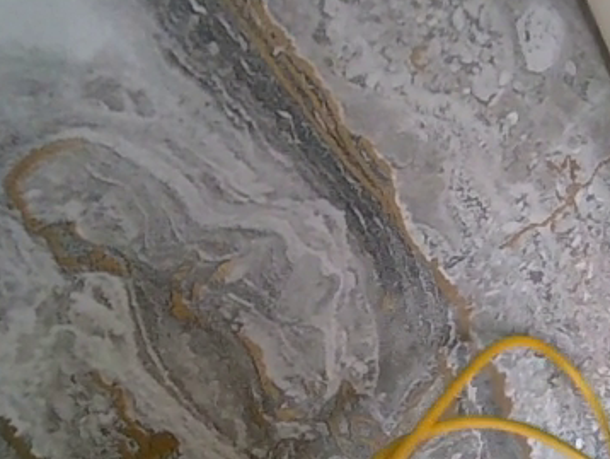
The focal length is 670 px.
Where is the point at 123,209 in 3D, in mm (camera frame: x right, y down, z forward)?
(-21, -2, 80)

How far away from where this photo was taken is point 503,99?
0.342 ft

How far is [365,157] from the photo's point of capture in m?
0.09

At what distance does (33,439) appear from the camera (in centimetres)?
7.9

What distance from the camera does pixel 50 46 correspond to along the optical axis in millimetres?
73

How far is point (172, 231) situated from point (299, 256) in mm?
18

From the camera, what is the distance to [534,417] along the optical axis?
0.403 feet

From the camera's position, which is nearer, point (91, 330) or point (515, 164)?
point (91, 330)

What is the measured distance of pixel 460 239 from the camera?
10.6 cm

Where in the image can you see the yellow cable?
(539, 417)

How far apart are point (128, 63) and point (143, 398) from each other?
0.135 ft

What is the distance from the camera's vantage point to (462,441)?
4.52 inches

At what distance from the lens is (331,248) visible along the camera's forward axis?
94 millimetres

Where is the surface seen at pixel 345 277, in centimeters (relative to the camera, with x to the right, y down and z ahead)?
(0.6, 0.7, 9.6)

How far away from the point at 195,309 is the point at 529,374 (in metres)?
0.07

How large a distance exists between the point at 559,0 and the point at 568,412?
0.247 ft

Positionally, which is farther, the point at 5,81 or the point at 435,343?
the point at 435,343
